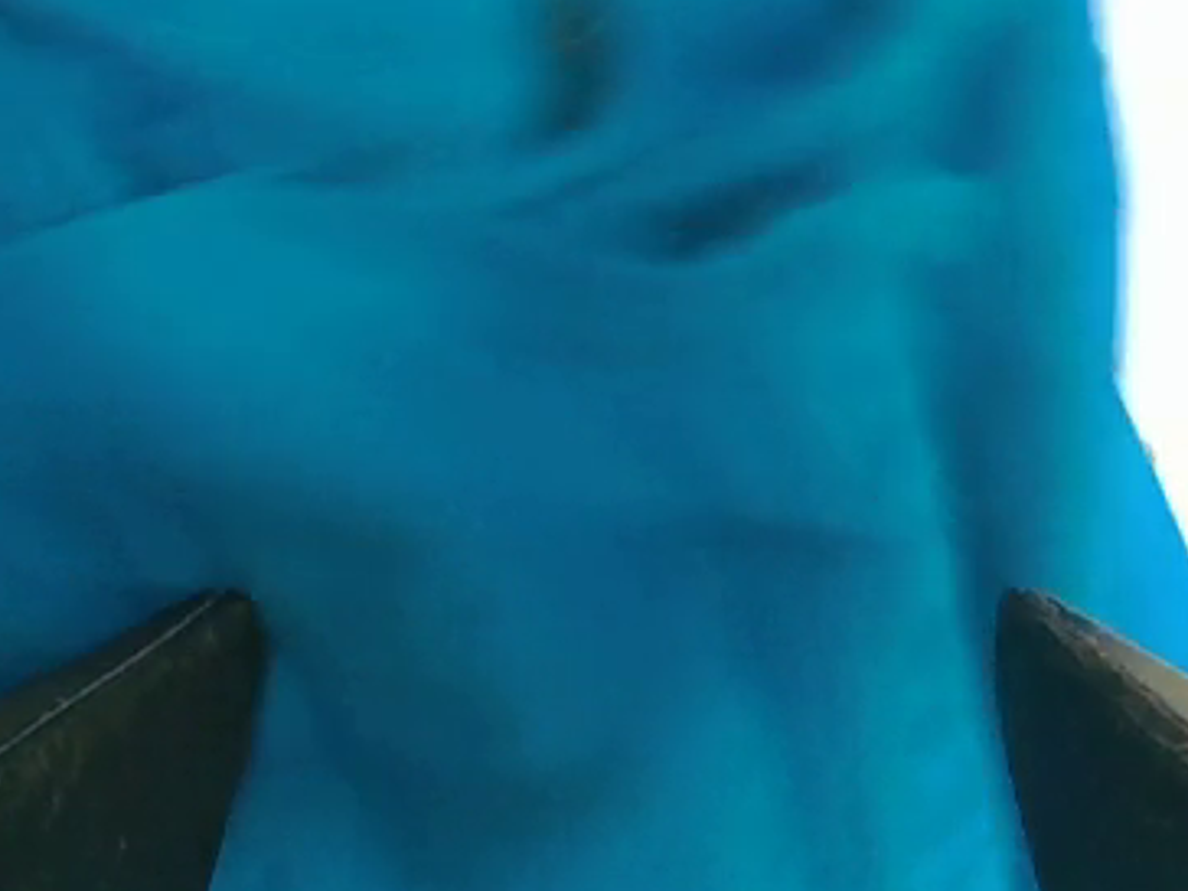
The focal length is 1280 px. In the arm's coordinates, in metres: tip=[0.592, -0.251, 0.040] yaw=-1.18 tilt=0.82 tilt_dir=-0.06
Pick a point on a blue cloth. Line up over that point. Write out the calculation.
Blue cloth: at (122, 243)
Spot straight below the gripper: (615, 609)
Gap right in the image ≈ -0.051 m
Gap up in the image ≈ 0.042 m
Image right, in the arm's axes = (cos(yaw), sin(yaw)) = (cos(-1.18), sin(-1.18)) = (0.381, -0.925)
Image up, in the arm's axes = (-sin(yaw), cos(yaw)) = (0.925, 0.381)
Move = gap right × image right + gap up × image up = -0.051 × (0.381, -0.925) + 0.042 × (0.925, 0.381) = (0.019, 0.063) m
Goal = tip + move = (0.592, -0.251) + (0.019, 0.063) = (0.611, -0.188) m
Distance to move = √(0.019² + 0.063²) = 0.066 m
Lined up before the move (within 0.02 m)? 0.066 ≥ 0.02, so no
